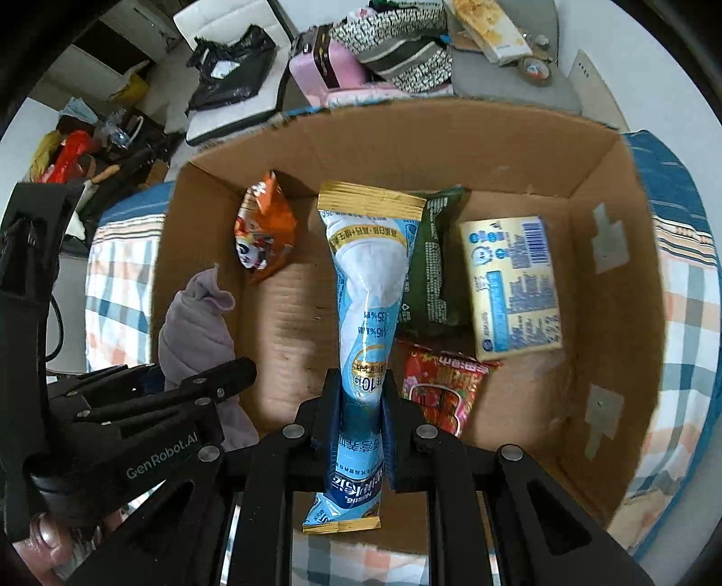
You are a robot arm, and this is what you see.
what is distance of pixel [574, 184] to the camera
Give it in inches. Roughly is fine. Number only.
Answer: 6
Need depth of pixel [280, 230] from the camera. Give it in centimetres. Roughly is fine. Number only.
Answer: 23
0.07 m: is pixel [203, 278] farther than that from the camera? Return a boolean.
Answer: True
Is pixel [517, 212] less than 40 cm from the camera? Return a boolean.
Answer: True
